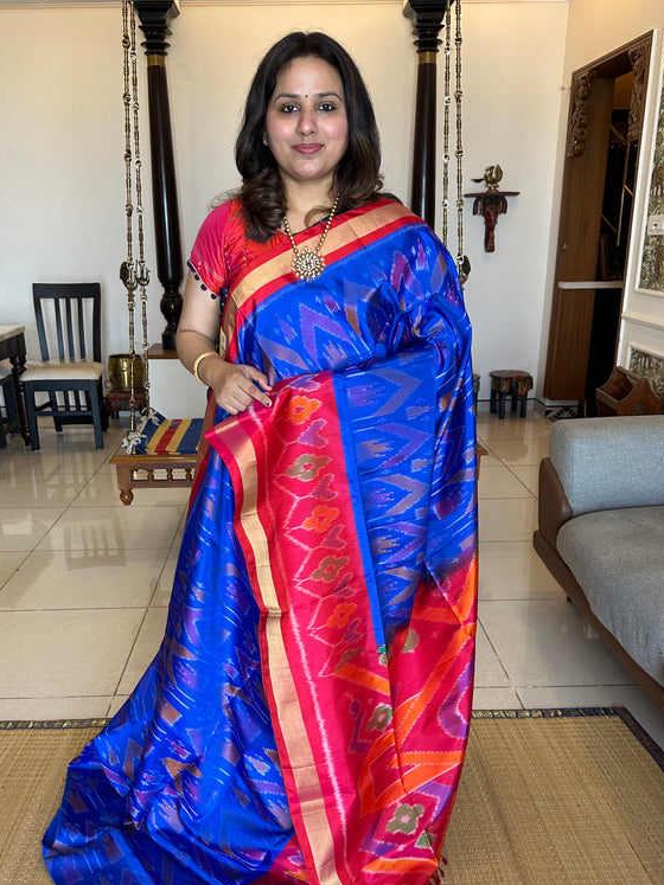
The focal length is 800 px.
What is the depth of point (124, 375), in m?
3.50
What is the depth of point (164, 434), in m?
3.44
